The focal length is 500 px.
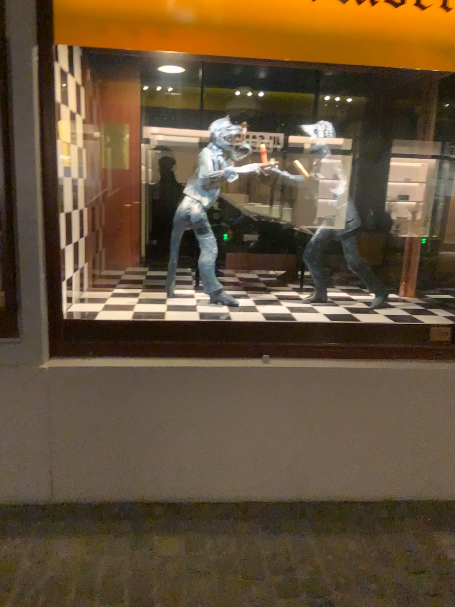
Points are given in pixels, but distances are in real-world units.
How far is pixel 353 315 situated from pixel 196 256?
0.82 m

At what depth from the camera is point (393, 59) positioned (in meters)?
2.10

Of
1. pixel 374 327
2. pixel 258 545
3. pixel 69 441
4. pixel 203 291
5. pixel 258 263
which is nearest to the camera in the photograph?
pixel 258 545

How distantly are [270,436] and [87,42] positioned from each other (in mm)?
1788

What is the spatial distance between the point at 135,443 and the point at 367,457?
1061 millimetres

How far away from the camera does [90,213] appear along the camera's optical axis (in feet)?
9.68

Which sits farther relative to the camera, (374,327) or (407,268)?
(407,268)

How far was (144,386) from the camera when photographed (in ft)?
7.02

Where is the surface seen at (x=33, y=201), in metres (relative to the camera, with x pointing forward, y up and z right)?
(1.93, 0.37, -0.74)

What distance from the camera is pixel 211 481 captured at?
2.28 m

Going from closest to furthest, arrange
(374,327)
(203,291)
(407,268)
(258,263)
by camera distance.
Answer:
(374,327) < (203,291) < (407,268) < (258,263)

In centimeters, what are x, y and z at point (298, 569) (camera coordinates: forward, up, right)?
(189, -102, 27)

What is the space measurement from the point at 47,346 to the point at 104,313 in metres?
0.28

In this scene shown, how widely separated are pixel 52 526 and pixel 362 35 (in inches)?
92.2

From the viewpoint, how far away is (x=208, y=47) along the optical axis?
1981mm

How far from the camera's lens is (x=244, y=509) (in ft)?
7.29

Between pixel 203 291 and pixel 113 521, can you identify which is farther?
pixel 203 291

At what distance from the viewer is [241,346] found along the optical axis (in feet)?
7.46

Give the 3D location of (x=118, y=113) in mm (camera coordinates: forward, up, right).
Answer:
(2875, 1043, -616)

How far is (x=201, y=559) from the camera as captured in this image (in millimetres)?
1896

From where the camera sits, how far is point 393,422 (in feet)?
7.55

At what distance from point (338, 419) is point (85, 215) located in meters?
1.81

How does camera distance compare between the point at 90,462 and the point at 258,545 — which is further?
the point at 90,462
